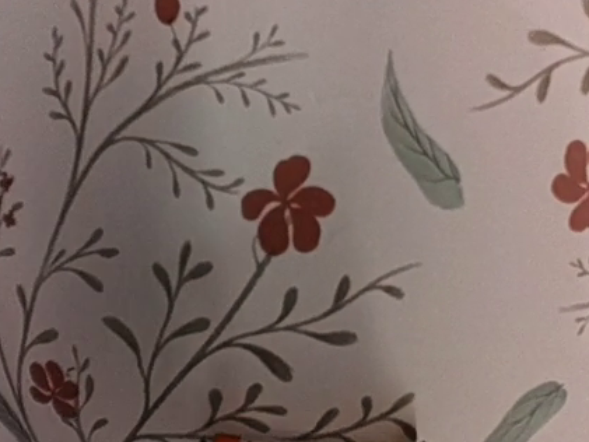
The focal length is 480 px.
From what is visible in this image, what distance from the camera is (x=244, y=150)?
0.299ft

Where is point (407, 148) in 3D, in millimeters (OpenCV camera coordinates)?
(22, -14, 89)

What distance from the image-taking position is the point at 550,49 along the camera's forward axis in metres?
0.08

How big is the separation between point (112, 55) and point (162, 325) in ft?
0.19

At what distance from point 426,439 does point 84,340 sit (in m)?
0.08

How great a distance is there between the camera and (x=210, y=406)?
10.0 centimetres

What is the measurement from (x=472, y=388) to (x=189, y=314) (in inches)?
2.49

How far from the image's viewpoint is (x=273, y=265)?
9.4 centimetres

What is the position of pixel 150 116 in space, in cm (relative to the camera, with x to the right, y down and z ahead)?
(-2.9, -2.1, 9.1)

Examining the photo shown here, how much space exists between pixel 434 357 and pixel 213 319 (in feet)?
0.15

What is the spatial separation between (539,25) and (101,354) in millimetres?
118

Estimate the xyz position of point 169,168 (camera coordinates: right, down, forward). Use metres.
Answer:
(-0.025, -0.010, 0.093)

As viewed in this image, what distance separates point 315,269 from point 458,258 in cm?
2.9

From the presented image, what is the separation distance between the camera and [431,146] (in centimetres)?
8.8

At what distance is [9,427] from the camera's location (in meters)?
0.11

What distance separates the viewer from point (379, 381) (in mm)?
96

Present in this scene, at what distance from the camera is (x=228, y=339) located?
9.7 cm

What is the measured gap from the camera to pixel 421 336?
94 mm
